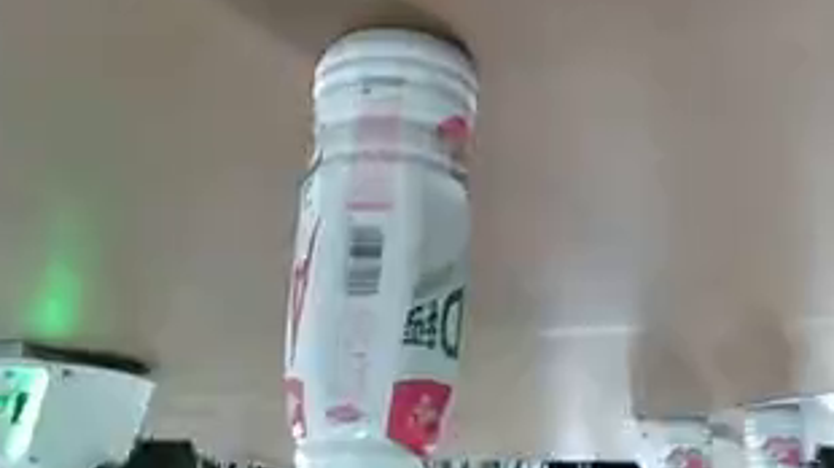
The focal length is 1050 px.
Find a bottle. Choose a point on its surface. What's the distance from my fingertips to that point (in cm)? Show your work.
Where the fingertips would meet: pixel (512, 458), depth ≈ 15.6 cm
Bottle: pixel (375, 297), depth ≈ 36.2 cm
Forward = object depth - fingertip depth = 36.2 - 15.6 = 20.6 cm
Right of the fingertips ≈ -5.8 cm
Down from the fingertips ≈ 1.1 cm
Total distance = √(forward² + right² + down²) = √(20.6² + (-5.8)² + 1.1²) = 21.4 cm
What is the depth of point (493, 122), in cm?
48.6
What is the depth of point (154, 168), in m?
0.55
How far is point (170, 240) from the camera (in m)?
0.65
